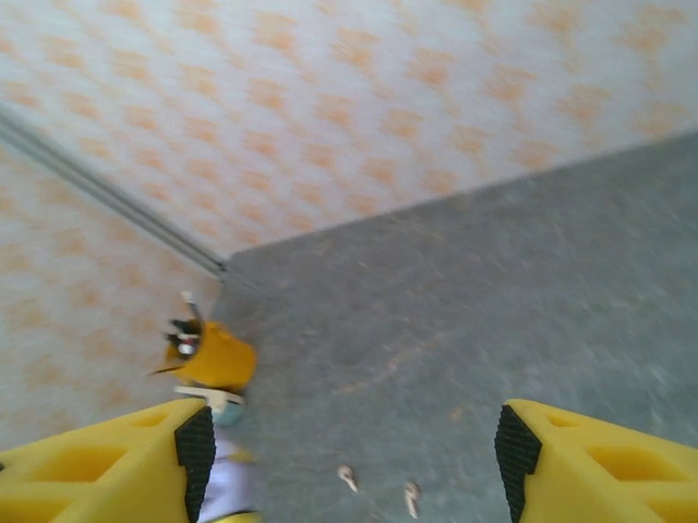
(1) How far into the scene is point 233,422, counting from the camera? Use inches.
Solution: Roughly 26.9 inches.
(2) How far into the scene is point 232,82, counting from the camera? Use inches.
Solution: Roughly 22.6 inches.
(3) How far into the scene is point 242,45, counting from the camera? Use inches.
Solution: Roughly 20.6 inches.
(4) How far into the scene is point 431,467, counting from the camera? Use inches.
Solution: Roughly 19.0 inches.
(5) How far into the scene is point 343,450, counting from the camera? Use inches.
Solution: Roughly 21.9 inches.
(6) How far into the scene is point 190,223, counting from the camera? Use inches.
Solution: Roughly 35.2 inches.
